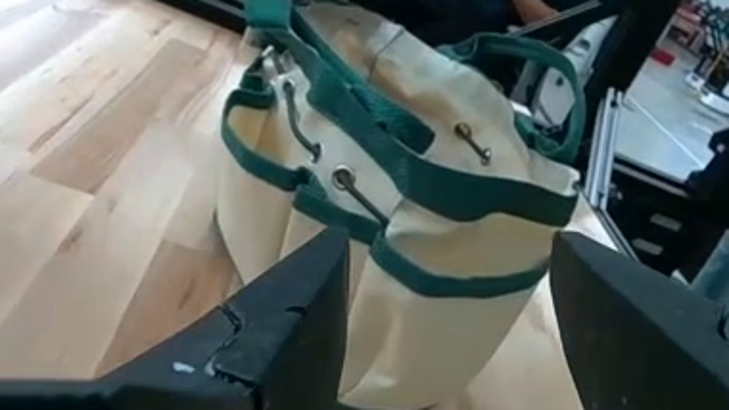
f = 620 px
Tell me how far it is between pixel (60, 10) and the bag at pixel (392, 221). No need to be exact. 0.41m
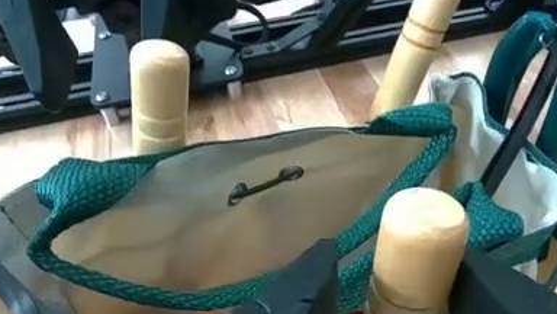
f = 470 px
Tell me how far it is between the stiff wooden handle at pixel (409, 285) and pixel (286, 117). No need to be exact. 0.33m
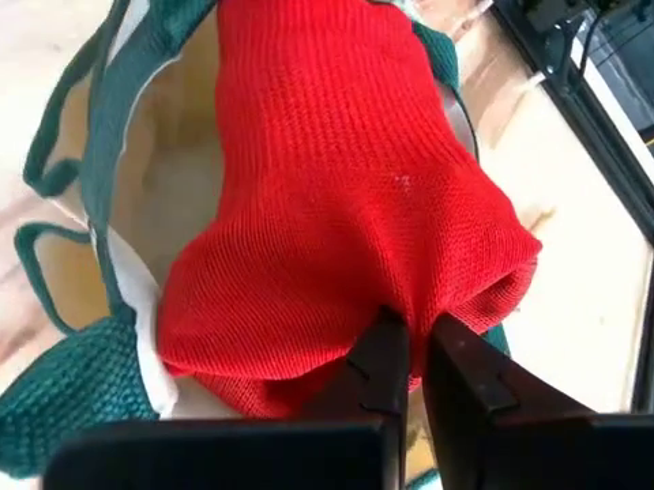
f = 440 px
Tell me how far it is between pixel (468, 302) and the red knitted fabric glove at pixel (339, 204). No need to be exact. 0.04m
